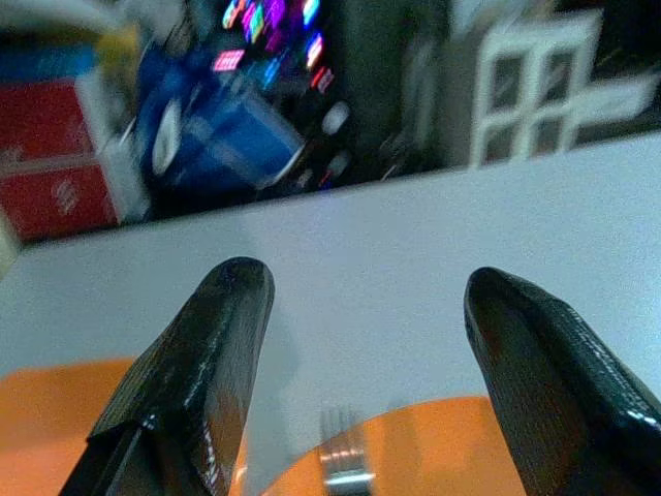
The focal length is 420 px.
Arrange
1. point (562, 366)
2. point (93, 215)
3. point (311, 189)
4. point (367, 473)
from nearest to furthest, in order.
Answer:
point (562, 366)
point (367, 473)
point (93, 215)
point (311, 189)

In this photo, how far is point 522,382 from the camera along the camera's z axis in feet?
0.250

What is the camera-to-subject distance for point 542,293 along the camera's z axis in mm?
80

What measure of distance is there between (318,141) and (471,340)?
904mm

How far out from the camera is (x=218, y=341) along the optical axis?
6.7cm

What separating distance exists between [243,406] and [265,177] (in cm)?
70.4

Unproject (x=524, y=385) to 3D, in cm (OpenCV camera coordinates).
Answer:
(3.4, 2.5, 7.5)

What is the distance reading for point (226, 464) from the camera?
70 millimetres

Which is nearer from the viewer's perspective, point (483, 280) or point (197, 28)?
point (483, 280)

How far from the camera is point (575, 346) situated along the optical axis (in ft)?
0.218

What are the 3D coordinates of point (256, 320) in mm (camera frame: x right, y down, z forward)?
(-16, 16, 88)

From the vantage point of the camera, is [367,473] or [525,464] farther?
[367,473]

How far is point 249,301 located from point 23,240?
677 millimetres

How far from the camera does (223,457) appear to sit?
0.069 meters

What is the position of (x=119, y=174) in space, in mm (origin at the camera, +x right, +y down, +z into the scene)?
(-324, -109, 627)

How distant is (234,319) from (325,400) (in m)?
0.248

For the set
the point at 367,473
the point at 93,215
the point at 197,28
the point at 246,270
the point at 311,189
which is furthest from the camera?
the point at 197,28

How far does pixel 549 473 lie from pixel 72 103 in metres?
0.686

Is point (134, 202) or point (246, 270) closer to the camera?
point (246, 270)

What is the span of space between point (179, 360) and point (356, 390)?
0.261 metres

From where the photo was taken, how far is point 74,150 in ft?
1.945

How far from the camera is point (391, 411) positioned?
0.268 m

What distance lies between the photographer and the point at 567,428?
6.3cm
